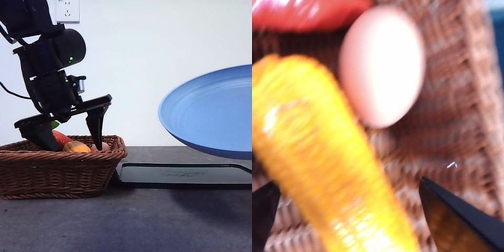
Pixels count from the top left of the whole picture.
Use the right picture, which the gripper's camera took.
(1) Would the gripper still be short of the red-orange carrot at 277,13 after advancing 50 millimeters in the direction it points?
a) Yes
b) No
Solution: b
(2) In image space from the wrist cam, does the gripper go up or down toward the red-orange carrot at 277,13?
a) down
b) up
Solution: b
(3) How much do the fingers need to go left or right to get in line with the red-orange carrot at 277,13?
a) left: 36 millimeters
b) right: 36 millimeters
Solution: a
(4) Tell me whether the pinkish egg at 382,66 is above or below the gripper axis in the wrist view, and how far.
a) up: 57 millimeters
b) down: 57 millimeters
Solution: a
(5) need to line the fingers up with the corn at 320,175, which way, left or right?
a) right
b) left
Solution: b
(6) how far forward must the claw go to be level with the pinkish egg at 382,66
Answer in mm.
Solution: 17 millimeters.
